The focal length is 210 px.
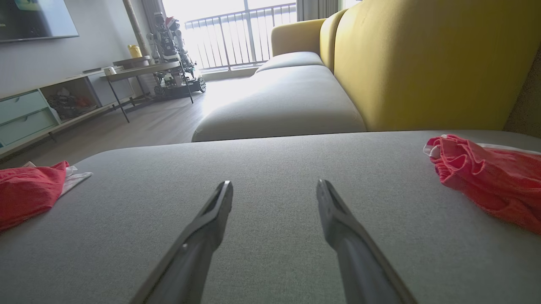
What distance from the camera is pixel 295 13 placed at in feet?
10.074

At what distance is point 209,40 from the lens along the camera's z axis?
11.119ft

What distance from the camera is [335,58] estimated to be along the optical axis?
1338mm

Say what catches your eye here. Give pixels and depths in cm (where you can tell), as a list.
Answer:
- low cabinet [29, 113]
- table [140, 71]: 202.6 cm

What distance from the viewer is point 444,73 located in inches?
17.26

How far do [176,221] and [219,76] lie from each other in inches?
140.27

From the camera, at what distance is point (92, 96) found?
204.1 centimetres

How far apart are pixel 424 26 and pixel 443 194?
368 millimetres

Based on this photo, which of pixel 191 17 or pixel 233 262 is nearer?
pixel 233 262

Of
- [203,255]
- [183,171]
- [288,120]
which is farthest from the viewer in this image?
[288,120]

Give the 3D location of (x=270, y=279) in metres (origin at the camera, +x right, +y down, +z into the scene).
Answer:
(0.000, 0.115, 0.186)

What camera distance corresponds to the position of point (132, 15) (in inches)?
101.87

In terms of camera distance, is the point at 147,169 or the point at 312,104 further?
the point at 312,104

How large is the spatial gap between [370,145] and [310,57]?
158.0 centimetres

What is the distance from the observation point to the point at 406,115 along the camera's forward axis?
1.664 feet

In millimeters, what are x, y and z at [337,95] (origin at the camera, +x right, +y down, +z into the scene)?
(247, -204, 770)

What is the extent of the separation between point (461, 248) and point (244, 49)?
3.696m

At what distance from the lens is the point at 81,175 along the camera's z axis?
410 millimetres
